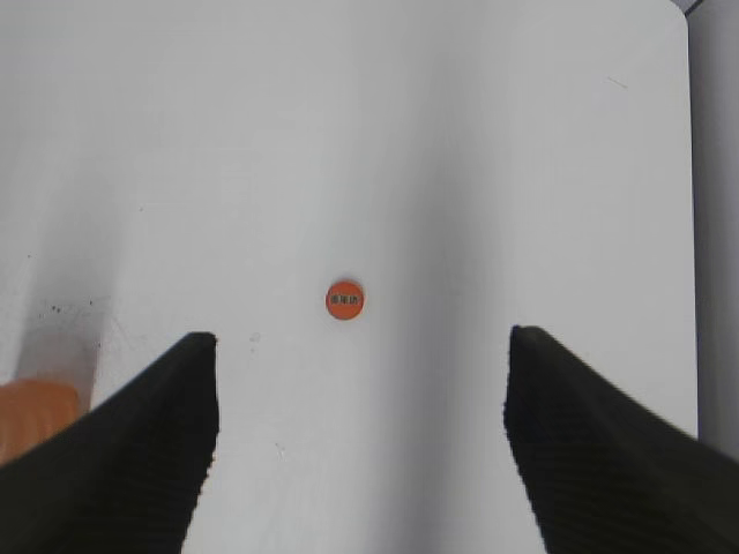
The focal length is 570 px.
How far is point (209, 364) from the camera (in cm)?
11.0
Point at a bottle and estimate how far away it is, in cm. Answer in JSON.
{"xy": [36, 403], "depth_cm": 37.3}
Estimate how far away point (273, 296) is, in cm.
43.4
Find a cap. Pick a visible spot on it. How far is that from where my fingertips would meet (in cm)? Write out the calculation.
Where the fingertips would meet: pixel (366, 374), depth ≈ 12.1 cm
Cap: pixel (344, 301), depth ≈ 43.3 cm
Ahead = object depth - fingertip depth = 43.3 - 12.1 = 31.2 cm
Right of the fingertips ≈ -2.0 cm
Down from the fingertips ≈ 1.0 cm
Distance = √(ahead² + right² + down²) = √(31.2² + (-2.0)² + 1.0²) = 31.3 cm
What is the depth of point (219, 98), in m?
0.45
